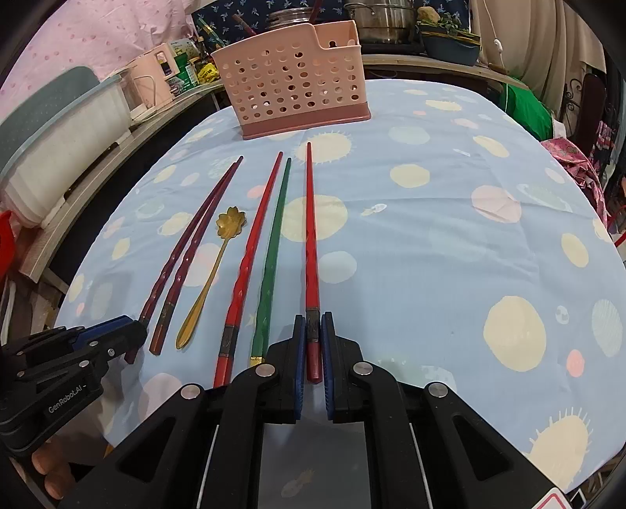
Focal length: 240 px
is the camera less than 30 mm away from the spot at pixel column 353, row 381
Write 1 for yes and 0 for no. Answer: 0
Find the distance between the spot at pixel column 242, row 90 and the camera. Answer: 24.7 cm
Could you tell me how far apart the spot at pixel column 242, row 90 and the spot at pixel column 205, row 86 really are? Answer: 54.0 cm
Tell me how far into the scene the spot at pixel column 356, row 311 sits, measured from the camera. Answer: 12.9 cm
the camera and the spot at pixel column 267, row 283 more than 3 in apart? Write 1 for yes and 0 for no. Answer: 1
